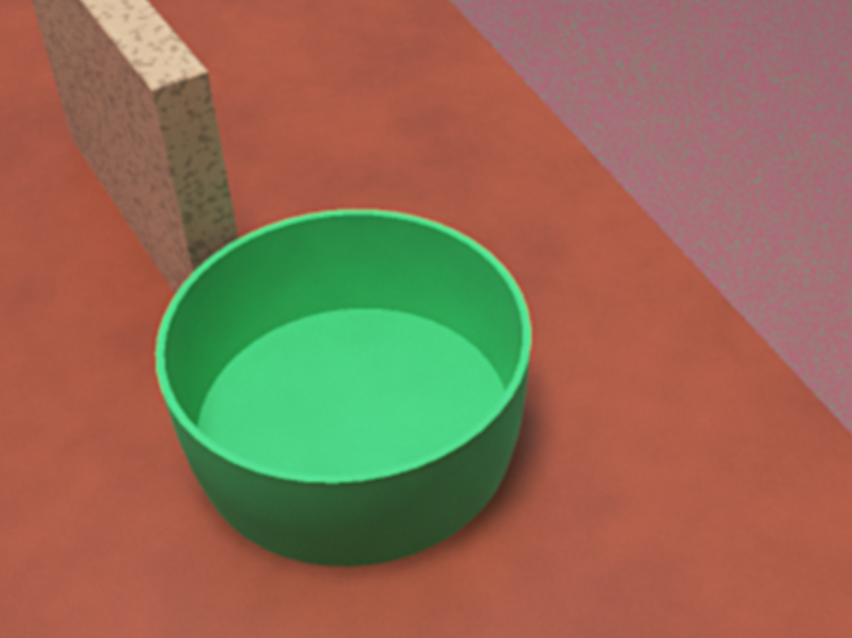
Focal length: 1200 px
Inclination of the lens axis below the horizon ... 46°
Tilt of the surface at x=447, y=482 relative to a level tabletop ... 88°
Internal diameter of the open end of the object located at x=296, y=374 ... 117 millimetres
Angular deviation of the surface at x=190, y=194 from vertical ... 0°
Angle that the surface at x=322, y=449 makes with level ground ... 0°
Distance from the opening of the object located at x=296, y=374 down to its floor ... 46 millimetres
